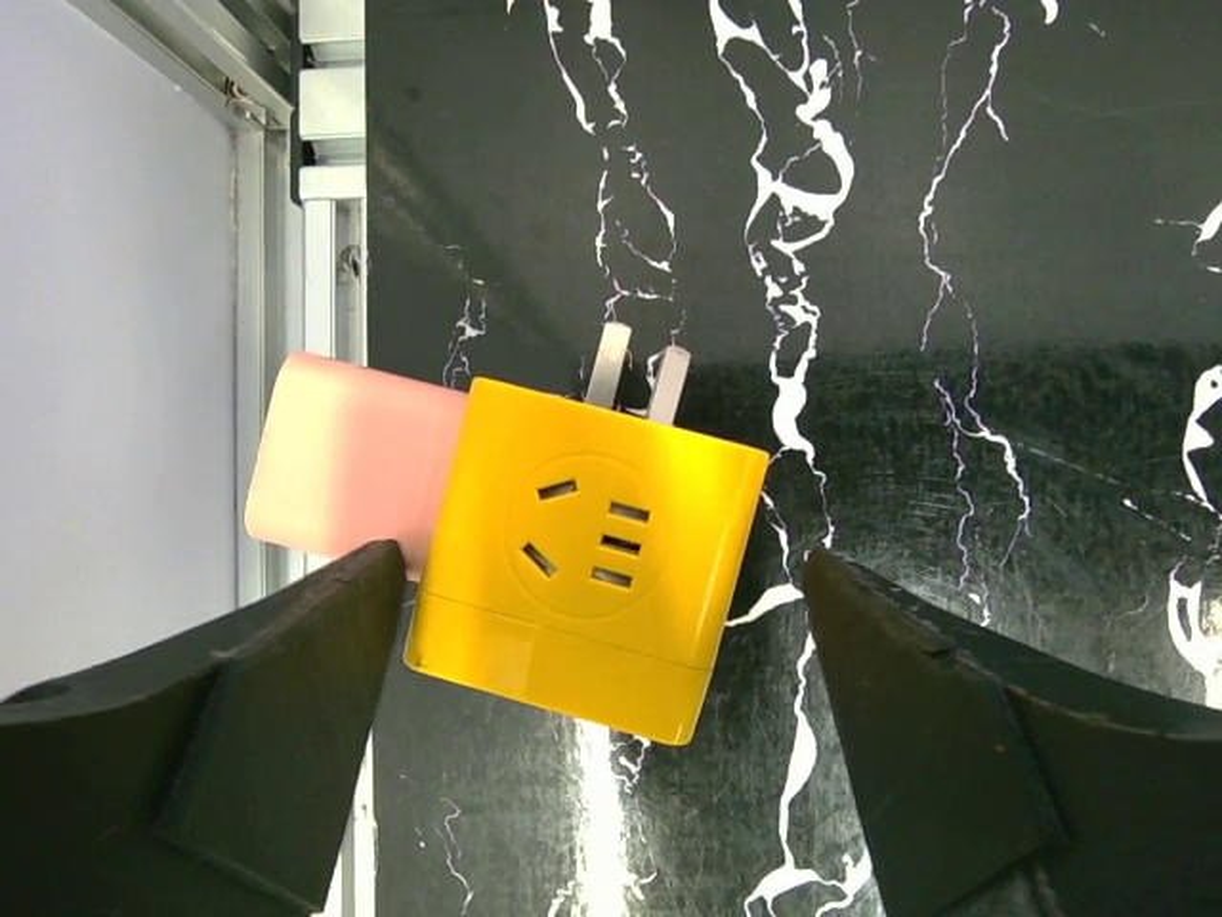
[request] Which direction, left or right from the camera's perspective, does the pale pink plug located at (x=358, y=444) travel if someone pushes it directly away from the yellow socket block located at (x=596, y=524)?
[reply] left
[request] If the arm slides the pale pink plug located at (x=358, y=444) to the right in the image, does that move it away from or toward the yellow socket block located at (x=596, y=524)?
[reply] toward
